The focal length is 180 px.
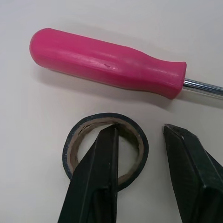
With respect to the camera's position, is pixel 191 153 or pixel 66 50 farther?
pixel 66 50

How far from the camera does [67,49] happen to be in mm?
94

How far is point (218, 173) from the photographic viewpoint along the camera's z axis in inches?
2.30

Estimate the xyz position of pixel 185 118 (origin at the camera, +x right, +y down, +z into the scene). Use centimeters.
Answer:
(4.1, 0.4, 10.0)

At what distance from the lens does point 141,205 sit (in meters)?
0.086

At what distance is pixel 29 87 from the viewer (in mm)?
111

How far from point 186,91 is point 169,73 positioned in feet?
0.068

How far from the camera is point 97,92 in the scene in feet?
0.349

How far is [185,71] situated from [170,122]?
2.8 cm

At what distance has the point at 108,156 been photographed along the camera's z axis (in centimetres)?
6.8

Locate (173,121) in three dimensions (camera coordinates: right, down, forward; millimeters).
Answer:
(35, 6, 100)

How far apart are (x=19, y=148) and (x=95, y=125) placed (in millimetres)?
44

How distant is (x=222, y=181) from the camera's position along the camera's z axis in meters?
0.057

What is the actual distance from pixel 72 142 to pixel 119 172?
28 millimetres

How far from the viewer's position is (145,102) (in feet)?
0.340

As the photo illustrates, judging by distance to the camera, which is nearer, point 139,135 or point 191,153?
point 191,153
